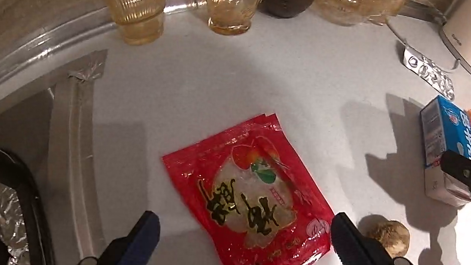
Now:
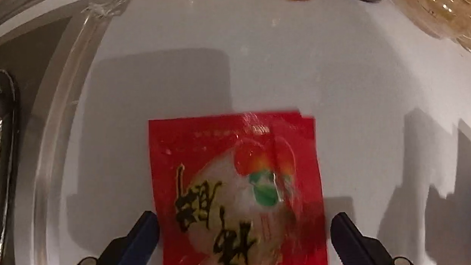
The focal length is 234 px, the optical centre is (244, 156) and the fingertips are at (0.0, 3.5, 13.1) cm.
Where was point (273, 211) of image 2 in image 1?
[276, 183]
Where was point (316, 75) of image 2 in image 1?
[269, 85]
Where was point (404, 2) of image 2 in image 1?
[318, 8]
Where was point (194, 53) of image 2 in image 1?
[177, 95]
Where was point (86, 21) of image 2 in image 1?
[72, 88]
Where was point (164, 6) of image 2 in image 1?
[137, 63]
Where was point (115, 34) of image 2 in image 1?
[103, 94]
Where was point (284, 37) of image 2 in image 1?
[238, 65]
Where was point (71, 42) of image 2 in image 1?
[67, 108]
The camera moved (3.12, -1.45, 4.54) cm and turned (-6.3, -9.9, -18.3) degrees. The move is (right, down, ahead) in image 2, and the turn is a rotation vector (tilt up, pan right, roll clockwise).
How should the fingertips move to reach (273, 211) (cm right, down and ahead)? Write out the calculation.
Match in image 1: (276, 183)
Lens distortion: small
With the camera's turn undone = (276, 183) rotated by (6.3, 9.9, 18.3) degrees = (311, 173)
Shift in x = 311 - 273 = 38 px
Pixels from centre = 311 - 244 = 67 px
Depth = (focal length * move right - pixels from centre * move ahead) / shift = (234 * 3.12 - 67 * 4.54) / 38 = (730.08 - 304.18) / 38 = 425.9 / 38 = 11.2 cm
Right of the camera = (x - centre x) * depth / focal length = (273 - 244) * 11.2 / 234 = 1.4 cm
Down from the camera = (y - centre y) * depth / focal length = (211 - 156) * 11.2 / 234 = 2.6 cm
From the fingertips = (right, down, depth) - fingertips = (1.4, 2.6, 11.2) - (0.0, 3.5, 13.1) = (1.4, -0.9, -1.9) cm
If I closed now, would that point be between the fingertips? maybe
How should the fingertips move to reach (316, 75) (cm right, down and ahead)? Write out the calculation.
Match in image 1: (269, 85)
Lens distortion: too large to triangulate
Depth: about 14.1 cm
Right of the camera: about 4.7 cm
Down from the camera: about -5.2 cm
From the fingertips = (right, down, depth) - fingertips = (4.7, -5.2, 14.1) - (0.0, 3.5, 13.1) = (4.7, -8.7, 1.0) cm
If I closed now, would that point be between the fingertips? no
